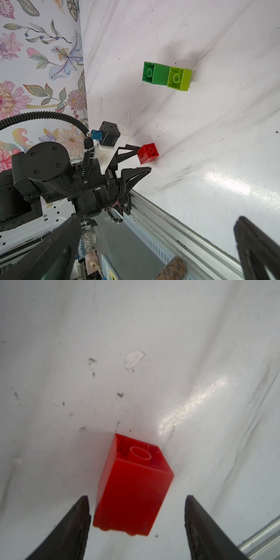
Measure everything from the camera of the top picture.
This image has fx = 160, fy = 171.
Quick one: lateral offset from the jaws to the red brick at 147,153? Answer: Something like 23 millimeters left.
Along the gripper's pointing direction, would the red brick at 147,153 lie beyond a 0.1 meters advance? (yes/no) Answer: Yes.
